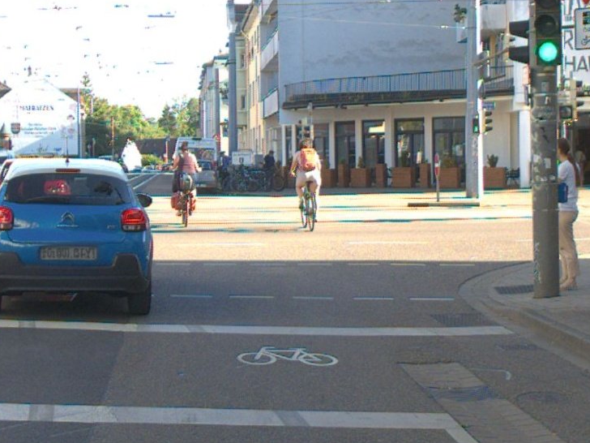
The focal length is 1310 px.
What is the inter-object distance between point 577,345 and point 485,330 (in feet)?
4.44

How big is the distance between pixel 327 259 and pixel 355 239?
4.15 metres

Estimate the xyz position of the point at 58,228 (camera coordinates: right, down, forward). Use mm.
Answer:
(-2204, 60, 12128)

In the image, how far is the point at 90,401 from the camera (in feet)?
28.2

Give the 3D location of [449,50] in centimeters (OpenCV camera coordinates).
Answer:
(765, -808, 6518)

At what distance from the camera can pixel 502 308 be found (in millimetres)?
13684

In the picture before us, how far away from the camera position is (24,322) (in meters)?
12.2

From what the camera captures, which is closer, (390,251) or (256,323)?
(256,323)

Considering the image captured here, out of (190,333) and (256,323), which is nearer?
(190,333)

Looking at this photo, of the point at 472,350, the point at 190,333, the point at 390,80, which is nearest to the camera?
the point at 472,350

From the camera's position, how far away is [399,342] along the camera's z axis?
1157cm

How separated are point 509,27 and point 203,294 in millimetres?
42696

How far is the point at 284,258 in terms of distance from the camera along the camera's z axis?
65.2 feet

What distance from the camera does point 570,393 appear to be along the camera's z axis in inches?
360

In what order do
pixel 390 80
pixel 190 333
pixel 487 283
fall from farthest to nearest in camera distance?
pixel 390 80, pixel 487 283, pixel 190 333

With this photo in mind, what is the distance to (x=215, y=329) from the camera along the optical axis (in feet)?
39.8

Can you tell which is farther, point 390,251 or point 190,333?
point 390,251

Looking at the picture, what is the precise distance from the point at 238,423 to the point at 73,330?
4.10 m

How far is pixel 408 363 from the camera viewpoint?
10.6 metres

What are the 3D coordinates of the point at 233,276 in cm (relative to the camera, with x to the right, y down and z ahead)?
(-80, 68, 1707)

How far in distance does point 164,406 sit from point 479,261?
11597mm

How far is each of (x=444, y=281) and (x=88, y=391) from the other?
334 inches

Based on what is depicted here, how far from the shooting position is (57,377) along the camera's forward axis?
9.44 m
